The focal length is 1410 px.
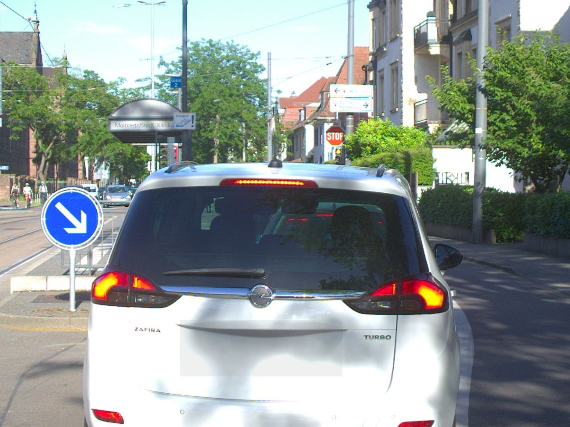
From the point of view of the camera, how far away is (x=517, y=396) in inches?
423

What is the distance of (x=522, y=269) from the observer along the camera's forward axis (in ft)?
83.8

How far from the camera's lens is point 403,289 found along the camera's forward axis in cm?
628

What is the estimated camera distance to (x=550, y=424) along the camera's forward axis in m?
9.48

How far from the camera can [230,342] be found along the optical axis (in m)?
6.38

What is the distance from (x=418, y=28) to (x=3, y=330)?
54.2 m

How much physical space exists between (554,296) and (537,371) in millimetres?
8441

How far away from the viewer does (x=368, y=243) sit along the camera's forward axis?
6.31 meters

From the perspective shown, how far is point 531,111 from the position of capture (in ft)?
110

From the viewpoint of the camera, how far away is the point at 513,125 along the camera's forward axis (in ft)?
114

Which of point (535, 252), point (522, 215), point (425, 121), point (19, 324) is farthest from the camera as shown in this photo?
point (425, 121)

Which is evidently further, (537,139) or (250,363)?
(537,139)

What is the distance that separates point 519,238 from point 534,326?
1869 centimetres

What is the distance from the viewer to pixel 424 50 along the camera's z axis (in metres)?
66.9

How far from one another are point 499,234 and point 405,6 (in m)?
37.3

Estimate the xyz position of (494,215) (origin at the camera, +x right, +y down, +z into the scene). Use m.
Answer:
(5.13, 0.06, 34.68)

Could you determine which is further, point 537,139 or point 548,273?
point 537,139

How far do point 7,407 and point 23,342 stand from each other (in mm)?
3703

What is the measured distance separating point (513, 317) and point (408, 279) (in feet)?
35.7

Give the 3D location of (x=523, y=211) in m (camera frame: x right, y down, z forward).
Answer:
(5.75, -0.05, 34.21)

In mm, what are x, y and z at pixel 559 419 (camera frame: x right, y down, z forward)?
(1867, 1395, 9673)

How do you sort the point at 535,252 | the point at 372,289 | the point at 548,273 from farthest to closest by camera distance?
the point at 535,252
the point at 548,273
the point at 372,289
